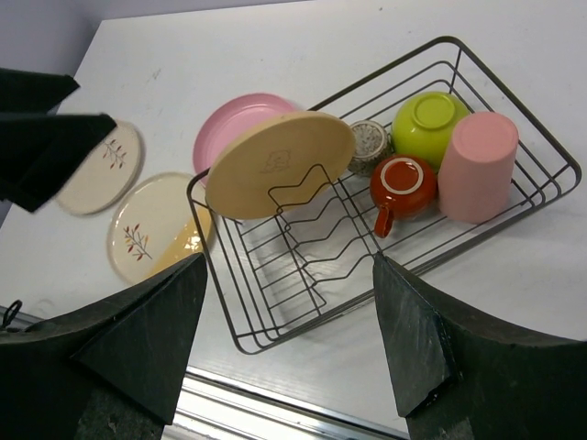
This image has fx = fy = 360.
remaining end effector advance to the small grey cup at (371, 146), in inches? 11.9in
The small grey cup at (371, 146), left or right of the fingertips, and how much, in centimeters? Right: 9.9cm
